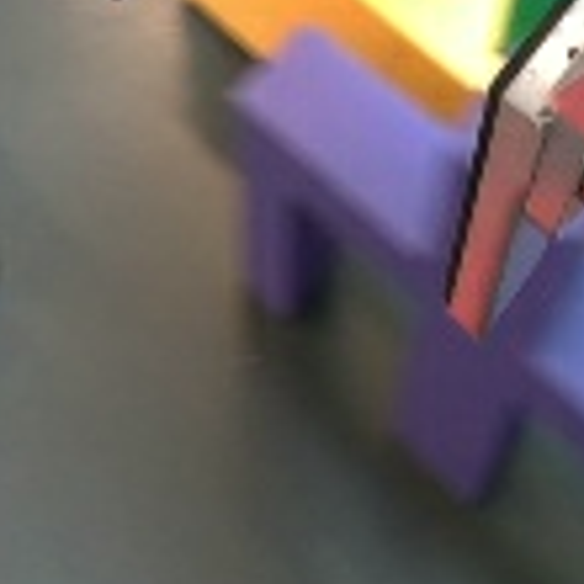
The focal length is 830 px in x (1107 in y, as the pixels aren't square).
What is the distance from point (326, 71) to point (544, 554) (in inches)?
4.80

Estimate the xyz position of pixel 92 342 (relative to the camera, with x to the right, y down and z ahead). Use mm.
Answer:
(-65, 12, 269)

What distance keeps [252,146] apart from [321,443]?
73 millimetres

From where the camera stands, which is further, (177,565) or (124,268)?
(124,268)

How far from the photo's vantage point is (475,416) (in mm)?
224

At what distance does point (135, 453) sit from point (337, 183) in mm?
92

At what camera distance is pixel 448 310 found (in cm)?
20.8

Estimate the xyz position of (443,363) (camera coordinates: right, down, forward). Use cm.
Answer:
(4.0, 1.4, 22.1)

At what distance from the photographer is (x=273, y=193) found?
0.781 feet

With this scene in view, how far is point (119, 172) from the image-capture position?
29.9cm

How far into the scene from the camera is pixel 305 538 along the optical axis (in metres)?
0.244

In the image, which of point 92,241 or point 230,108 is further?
point 230,108

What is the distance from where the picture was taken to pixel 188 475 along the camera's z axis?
251 millimetres

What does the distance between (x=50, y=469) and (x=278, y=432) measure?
7.0 centimetres

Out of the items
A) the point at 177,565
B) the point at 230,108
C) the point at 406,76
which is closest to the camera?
the point at 177,565

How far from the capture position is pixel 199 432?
0.257 metres

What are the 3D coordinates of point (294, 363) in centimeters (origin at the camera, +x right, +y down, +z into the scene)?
(0.1, 1.7, 26.8)

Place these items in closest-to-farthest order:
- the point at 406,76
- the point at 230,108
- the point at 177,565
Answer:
the point at 177,565
the point at 406,76
the point at 230,108

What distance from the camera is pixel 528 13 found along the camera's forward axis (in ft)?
0.779

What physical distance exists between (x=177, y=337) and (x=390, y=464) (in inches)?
2.94

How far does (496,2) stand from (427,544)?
0.417ft

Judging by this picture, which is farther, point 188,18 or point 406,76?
point 188,18

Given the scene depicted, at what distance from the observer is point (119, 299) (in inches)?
10.89
